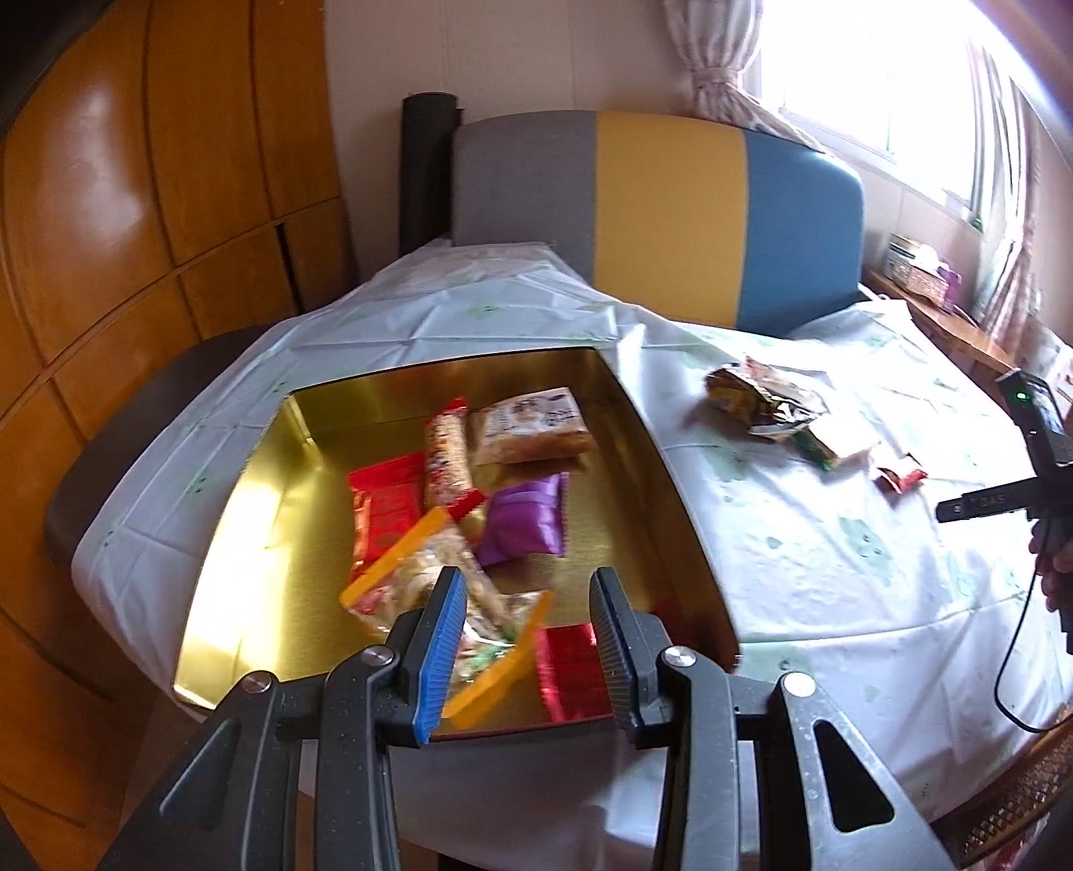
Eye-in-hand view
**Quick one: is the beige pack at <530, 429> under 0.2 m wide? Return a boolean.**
True

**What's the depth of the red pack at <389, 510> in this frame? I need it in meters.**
Roughly 0.256 m

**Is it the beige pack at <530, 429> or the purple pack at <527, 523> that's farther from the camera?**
The beige pack

